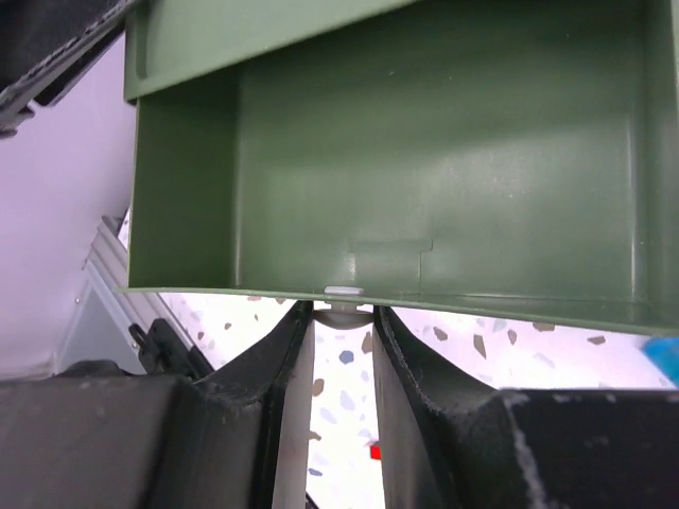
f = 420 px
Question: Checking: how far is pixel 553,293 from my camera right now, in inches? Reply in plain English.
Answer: The range from the camera to pixel 553,293 is 5.7 inches.

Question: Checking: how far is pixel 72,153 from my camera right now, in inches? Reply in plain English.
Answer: The range from the camera to pixel 72,153 is 20.1 inches.

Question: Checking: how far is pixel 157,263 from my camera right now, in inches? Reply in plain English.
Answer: The range from the camera to pixel 157,263 is 7.3 inches.

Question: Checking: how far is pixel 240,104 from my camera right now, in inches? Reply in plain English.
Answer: The range from the camera to pixel 240,104 is 8.7 inches.

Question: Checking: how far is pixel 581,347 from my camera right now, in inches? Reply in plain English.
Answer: The range from the camera to pixel 581,347 is 10.7 inches.

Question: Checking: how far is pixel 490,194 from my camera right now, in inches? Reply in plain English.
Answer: The range from the camera to pixel 490,194 is 6.2 inches.

